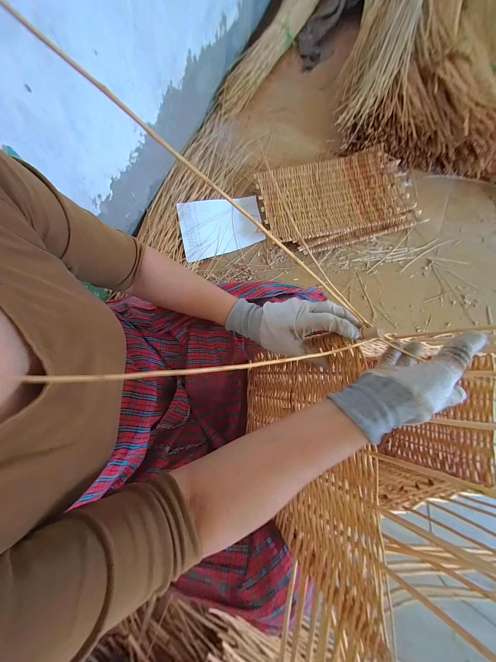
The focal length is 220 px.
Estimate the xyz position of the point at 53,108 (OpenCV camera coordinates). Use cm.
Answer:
(-45.6, -52.0, 52.3)

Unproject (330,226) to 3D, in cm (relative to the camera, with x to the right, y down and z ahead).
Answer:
(33.1, -41.9, 89.9)

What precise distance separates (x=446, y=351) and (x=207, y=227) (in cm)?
91.5

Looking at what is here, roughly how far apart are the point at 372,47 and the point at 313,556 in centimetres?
169.5

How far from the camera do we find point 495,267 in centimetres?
88.4

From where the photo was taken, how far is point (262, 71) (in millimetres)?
1116

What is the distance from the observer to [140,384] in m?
0.363

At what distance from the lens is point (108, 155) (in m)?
0.695

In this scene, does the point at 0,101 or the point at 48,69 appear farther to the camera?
the point at 48,69

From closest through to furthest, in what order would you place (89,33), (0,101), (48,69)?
(0,101) → (48,69) → (89,33)

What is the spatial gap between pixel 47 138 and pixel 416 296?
1.238 meters

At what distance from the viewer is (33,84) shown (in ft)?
1.537

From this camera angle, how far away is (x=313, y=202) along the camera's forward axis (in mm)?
923

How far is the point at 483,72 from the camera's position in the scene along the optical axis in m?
0.922

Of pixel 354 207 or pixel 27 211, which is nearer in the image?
pixel 27 211

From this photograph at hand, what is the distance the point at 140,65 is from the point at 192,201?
1.264ft

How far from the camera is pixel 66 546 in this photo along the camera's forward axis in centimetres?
15.6

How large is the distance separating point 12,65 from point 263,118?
1005mm

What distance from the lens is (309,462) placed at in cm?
22.5

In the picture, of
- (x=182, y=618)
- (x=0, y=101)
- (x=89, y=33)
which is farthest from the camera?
(x=182, y=618)

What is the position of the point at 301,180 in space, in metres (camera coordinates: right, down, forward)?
(0.225, -0.625, 0.930)

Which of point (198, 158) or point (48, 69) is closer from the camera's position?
point (48, 69)

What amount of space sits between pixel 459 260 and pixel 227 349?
1.056m
